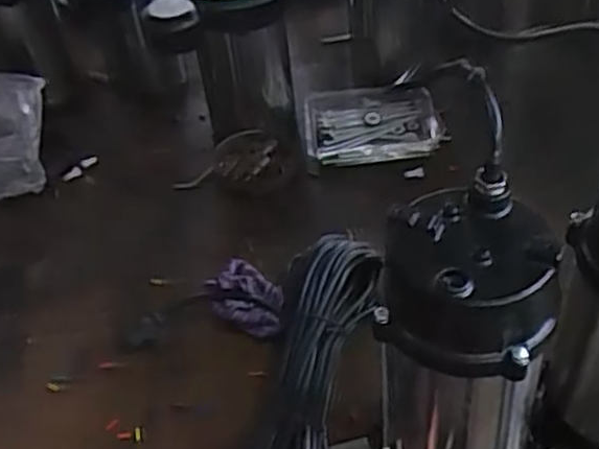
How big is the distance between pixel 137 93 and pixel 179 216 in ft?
0.926

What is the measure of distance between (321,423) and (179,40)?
488mm

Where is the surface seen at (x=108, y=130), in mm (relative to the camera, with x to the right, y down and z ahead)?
(-279, -139, 1125)

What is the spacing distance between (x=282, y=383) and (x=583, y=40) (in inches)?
29.68

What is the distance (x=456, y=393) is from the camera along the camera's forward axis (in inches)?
24.77

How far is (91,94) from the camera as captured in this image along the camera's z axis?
1214mm

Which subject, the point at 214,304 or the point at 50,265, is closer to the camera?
the point at 214,304

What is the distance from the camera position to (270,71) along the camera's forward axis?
1095 mm

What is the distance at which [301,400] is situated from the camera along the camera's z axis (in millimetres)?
682

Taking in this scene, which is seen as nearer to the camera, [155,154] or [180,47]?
[180,47]

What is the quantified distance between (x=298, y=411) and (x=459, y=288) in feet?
0.905

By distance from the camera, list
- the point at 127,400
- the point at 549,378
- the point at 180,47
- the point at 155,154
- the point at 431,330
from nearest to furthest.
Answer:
the point at 431,330 < the point at 549,378 < the point at 127,400 < the point at 180,47 < the point at 155,154

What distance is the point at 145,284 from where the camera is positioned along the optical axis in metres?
0.883

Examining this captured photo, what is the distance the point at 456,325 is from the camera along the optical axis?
470 millimetres

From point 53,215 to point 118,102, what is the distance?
8.94 inches

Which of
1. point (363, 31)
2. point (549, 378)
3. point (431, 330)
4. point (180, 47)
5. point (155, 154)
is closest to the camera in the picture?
point (431, 330)

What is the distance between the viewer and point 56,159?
112.8 cm

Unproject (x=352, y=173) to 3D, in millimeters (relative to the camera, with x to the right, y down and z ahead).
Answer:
(74, -69, 1009)

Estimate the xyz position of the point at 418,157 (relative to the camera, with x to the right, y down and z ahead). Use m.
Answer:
(0.162, -0.091, 0.995)

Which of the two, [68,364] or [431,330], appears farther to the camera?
[68,364]

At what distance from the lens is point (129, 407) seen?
76.2 cm

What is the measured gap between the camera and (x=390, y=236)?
19.72 inches

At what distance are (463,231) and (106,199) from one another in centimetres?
67.0
